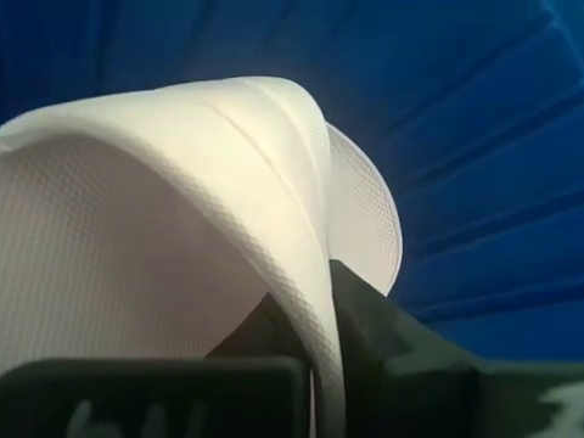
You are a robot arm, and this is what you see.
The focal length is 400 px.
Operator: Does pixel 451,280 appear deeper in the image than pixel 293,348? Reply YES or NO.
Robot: YES.
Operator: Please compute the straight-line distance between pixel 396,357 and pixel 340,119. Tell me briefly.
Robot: Straight-line distance, pixel 396,357 to pixel 340,119: 17.6 centimetres.
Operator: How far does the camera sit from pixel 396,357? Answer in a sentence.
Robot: From where the picture was taken, pixel 396,357 is about 5.9 centimetres away.
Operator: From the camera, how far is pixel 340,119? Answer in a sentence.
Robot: The picture puts pixel 340,119 at a depth of 21.7 centimetres.
